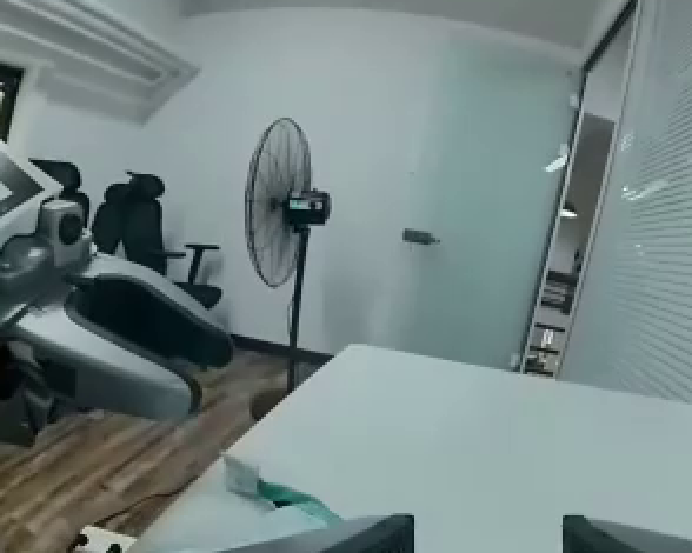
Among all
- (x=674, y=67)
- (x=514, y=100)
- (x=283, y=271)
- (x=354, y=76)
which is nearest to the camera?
(x=674, y=67)

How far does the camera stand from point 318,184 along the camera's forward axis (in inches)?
98.74

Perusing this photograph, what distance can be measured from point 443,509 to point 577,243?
2445 mm

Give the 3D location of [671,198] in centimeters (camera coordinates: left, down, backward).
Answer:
(-78.8, -24.4, -65.5)

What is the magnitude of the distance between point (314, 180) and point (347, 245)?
1.641ft

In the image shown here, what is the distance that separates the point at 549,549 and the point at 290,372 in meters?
1.88

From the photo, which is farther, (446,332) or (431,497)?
(446,332)

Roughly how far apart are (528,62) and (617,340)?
2.07m

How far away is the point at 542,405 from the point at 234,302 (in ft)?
8.75

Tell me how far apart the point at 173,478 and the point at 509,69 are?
283.0cm

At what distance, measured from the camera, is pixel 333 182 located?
2.47 meters

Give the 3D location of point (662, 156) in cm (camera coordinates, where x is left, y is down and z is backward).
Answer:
(-84.8, -39.7, -74.2)

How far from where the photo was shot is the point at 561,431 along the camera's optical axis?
29.9 centimetres

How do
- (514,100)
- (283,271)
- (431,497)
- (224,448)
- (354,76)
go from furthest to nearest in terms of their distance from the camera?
(354,76) → (514,100) → (283,271) → (224,448) → (431,497)

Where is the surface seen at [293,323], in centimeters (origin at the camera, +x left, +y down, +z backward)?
(27.6, 23.7, -191.7)

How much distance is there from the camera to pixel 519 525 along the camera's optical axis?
17.1 cm

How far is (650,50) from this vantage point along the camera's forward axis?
90.8cm

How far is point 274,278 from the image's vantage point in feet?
5.88

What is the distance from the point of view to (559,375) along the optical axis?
1197mm

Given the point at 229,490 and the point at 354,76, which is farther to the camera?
the point at 354,76

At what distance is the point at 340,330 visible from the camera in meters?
2.54

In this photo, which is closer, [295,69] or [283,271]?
[283,271]

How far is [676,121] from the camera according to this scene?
0.68 metres
